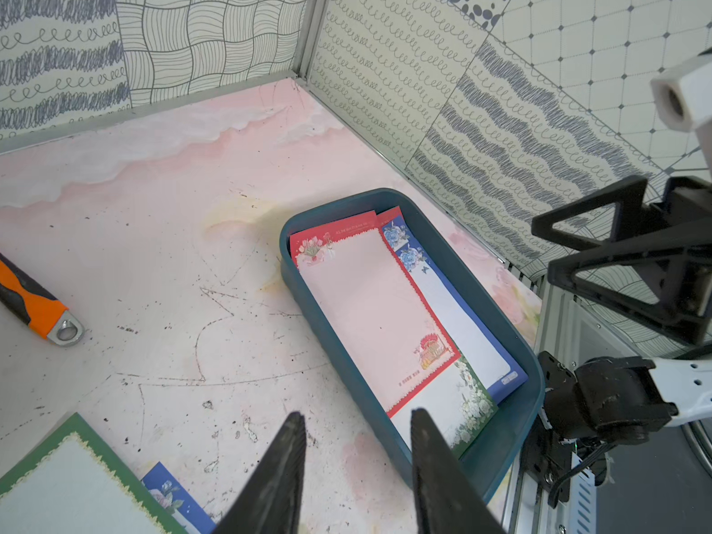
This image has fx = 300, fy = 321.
The along-axis distance from the fingertips to the wrench works out to 17 cm.
The wrench lies to the gripper's left.
